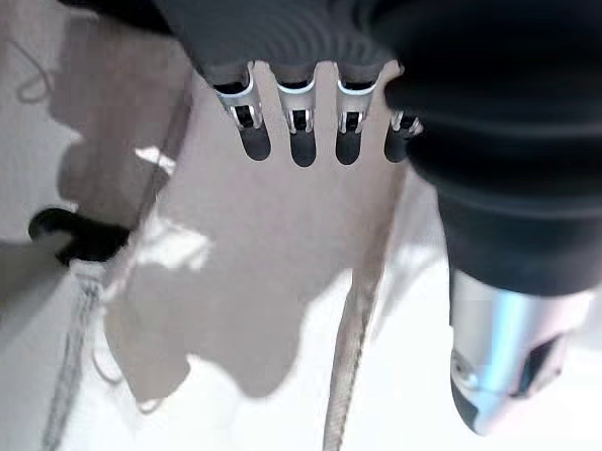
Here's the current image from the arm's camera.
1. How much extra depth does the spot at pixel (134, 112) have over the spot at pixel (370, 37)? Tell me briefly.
The gap is 49.4 cm.
